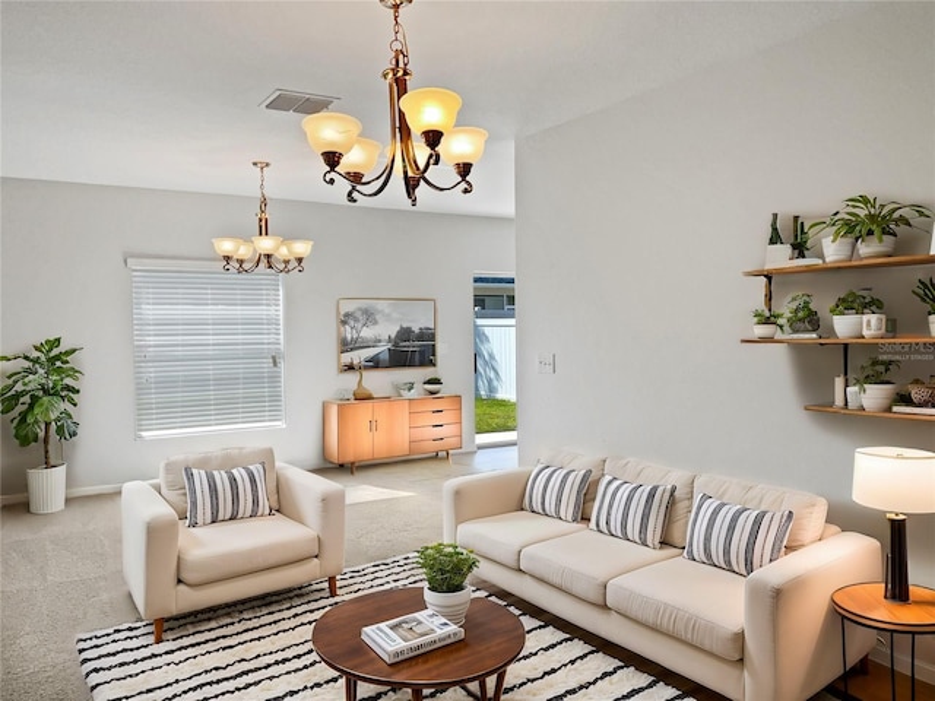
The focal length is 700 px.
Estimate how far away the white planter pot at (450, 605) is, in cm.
261.5
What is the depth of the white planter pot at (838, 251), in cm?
282.2
